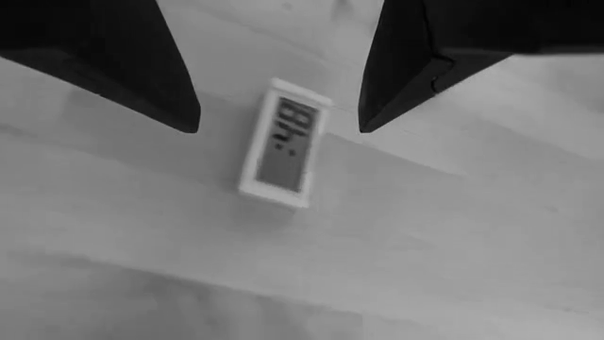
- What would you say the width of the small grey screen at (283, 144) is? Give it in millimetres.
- Approximately 34 mm
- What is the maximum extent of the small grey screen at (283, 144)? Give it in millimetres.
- Approximately 63 mm
